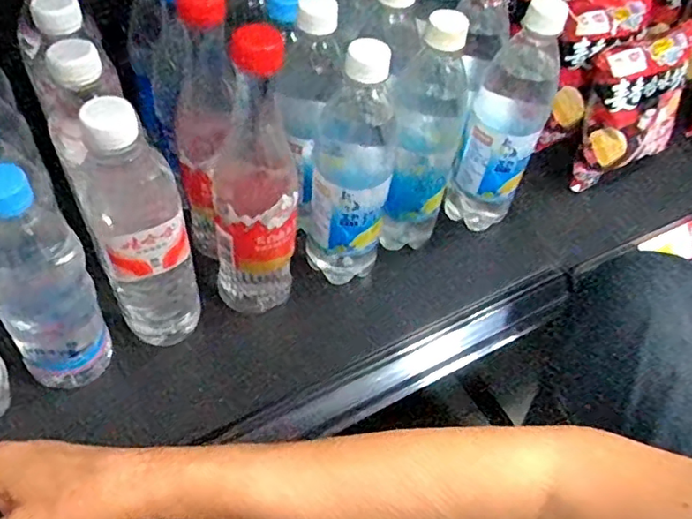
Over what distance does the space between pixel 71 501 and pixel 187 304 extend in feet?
0.72

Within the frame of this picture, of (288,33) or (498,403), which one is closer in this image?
(288,33)

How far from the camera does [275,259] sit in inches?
19.86

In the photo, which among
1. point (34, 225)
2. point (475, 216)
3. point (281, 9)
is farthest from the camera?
point (475, 216)

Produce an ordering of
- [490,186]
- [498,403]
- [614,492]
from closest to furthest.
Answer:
[614,492] < [490,186] < [498,403]

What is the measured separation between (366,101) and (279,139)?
0.08m

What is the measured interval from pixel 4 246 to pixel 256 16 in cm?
31.3

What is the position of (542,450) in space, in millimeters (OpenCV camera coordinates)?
(105, 103, 321)

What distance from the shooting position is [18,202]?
0.35 m

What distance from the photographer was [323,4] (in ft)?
1.45

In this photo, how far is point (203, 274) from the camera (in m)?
0.58

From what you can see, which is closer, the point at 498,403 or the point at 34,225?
the point at 34,225

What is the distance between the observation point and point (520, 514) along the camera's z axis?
32.0 centimetres

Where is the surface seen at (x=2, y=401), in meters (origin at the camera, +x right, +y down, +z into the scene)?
(-0.270, 0.111, 0.459)

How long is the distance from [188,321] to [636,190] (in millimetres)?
512

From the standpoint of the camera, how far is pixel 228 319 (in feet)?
1.92

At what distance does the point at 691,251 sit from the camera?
0.69m

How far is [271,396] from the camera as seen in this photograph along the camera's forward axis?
60.3 cm

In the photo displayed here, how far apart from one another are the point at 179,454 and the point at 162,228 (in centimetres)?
15.1

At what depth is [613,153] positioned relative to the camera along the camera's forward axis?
25.13 inches

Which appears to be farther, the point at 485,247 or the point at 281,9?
the point at 485,247

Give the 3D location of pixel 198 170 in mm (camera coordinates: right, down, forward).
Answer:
(-121, -72, 487)

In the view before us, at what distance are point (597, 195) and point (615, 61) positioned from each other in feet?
0.50
